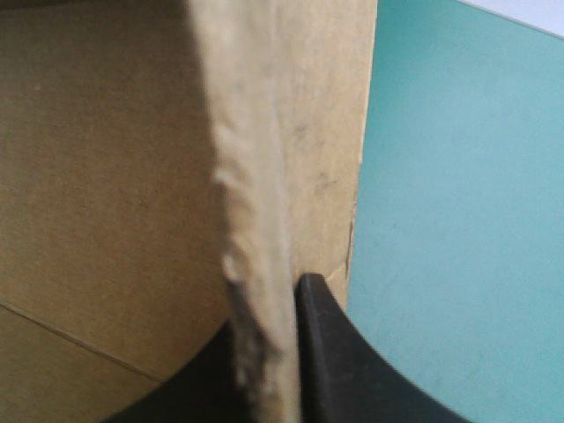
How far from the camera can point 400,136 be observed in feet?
1.295

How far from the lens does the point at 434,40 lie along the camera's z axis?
17.16 inches

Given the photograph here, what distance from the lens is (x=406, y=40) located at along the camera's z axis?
1.438ft

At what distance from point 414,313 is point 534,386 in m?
0.092

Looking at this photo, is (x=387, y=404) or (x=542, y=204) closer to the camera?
(x=387, y=404)

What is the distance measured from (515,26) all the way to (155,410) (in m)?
0.488

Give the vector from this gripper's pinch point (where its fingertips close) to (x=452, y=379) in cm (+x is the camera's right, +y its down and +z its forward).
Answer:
(12.1, 10.3, 19.2)

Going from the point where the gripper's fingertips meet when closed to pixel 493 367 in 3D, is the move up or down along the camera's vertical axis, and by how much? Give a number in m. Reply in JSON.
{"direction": "down", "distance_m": 0.094}

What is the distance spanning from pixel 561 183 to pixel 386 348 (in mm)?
200

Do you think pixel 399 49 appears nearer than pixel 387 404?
No

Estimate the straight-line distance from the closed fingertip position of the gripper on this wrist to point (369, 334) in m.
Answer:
0.230

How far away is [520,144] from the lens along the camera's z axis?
0.381 metres

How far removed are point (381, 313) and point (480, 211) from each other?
11.9 centimetres

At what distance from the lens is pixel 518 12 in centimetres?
44.1

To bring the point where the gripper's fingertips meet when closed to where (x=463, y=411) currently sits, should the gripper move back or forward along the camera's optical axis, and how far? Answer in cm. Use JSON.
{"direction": "forward", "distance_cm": 18.4}

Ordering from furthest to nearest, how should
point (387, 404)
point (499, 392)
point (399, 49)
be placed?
point (399, 49) > point (499, 392) > point (387, 404)

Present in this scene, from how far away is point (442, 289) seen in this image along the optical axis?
1.104 ft

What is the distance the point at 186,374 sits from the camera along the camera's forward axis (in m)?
0.072

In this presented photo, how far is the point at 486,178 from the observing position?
1.216 ft

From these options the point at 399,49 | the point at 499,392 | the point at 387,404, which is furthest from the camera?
the point at 399,49

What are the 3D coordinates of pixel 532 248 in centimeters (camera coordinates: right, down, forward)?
(19.7, 4.5, 34.3)

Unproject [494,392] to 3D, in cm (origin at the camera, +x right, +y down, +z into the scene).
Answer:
(15.0, 14.2, 30.9)

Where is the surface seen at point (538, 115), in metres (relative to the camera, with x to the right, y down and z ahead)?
(0.228, -0.067, 0.391)

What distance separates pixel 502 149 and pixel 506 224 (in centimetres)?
7.0

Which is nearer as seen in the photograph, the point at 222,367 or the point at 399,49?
the point at 222,367

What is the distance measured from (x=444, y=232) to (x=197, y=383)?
0.320 m

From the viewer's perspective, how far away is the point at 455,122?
396mm
